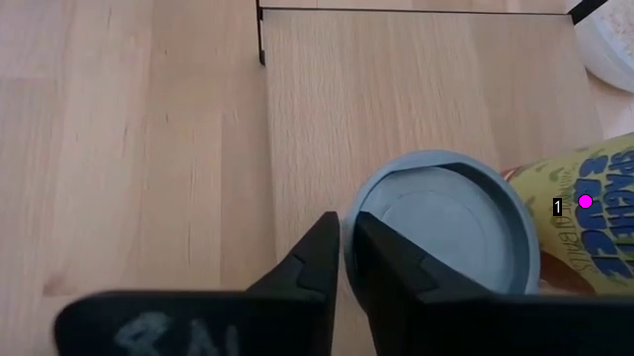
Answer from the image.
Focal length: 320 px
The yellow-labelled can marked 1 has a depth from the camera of 10.9 cm.
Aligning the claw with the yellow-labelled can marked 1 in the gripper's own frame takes 8.2 cm to the right and 0.9 cm up.
